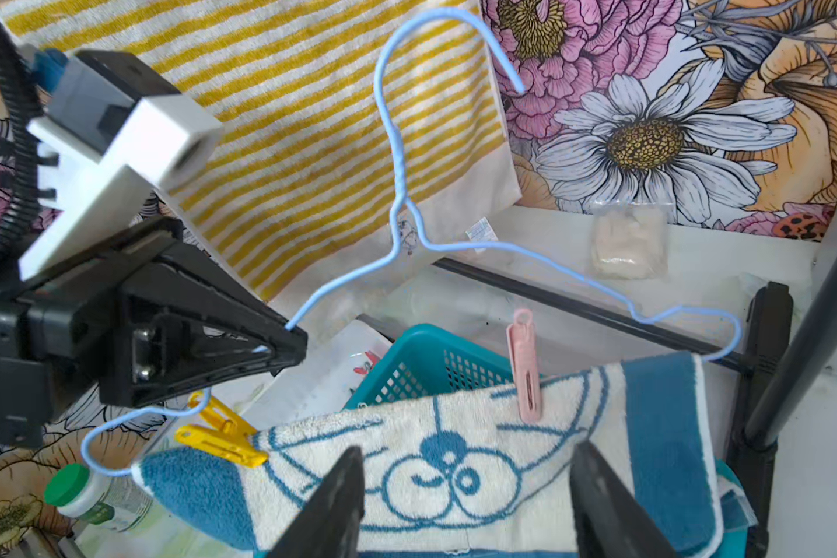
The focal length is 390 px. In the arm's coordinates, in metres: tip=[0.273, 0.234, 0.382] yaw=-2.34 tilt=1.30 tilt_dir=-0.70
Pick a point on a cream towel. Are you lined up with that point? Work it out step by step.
Cream towel: at (522, 476)
Where the gripper would land if lowered straight down: below the picture
Gap right in the picture ≈ -0.010 m
Gap up in the picture ≈ 0.052 m
Picture right, in the arm's axes = (cos(yaw), sin(yaw)) = (cos(-2.34), sin(-2.34)) = (-0.696, -0.718)
Picture up, in the arm's axes = (-sin(yaw), cos(yaw)) = (0.718, -0.696)
Move = gap right · picture right + gap up · picture up = -0.010 · (-0.696, -0.718) + 0.052 · (0.718, -0.696) = (0.044, -0.029) m
Goal = tip + move = (0.273, 0.234) + (0.044, -0.029) = (0.317, 0.205) m
Distance to move = √(0.044² + (-0.029)²) = 0.053 m
Lined up (within 0.02 m)? 0.053 ≥ 0.02, so no
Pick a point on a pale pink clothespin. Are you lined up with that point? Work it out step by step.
Pale pink clothespin: at (524, 367)
Where the gripper would land if lowered straight down: below the picture
Gap right in the picture ≈ 0.004 m
Gap up in the picture ≈ 0.090 m
Picture right, in the arm's axes = (cos(yaw), sin(yaw)) = (cos(-2.34), sin(-2.34)) = (-0.696, -0.718)
Picture up, in the arm's axes = (-sin(yaw), cos(yaw)) = (0.718, -0.696)
Move = gap right · picture right + gap up · picture up = 0.004 · (-0.696, -0.718) + 0.090 · (0.718, -0.696) = (0.062, -0.066) m
Goal = tip + move = (0.273, 0.234) + (0.062, -0.066) = (0.335, 0.168) m
Distance to move = √(0.062² + (-0.066)²) = 0.091 m
Lined up (within 0.02 m)? 0.091 ≥ 0.02, so no
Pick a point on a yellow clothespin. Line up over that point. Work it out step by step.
Yellow clothespin: at (220, 437)
Where the gripper would land if lowered straight down: below the picture
Gap right in the picture ≈ -0.174 m
Gap up in the picture ≈ 0.057 m
Picture right, in the arm's axes = (cos(yaw), sin(yaw)) = (cos(-2.34), sin(-2.34)) = (-0.696, -0.718)
Picture up, in the arm's axes = (-sin(yaw), cos(yaw)) = (0.718, -0.696)
Move = gap right · picture right + gap up · picture up = -0.174 · (-0.696, -0.718) + 0.057 · (0.718, -0.696) = (0.162, 0.085) m
Goal = tip + move = (0.273, 0.234) + (0.162, 0.085) = (0.435, 0.319) m
Distance to move = √(0.162² + 0.085²) = 0.183 m
Lined up before moving (within 0.02 m)? 0.183 ≥ 0.02, so no
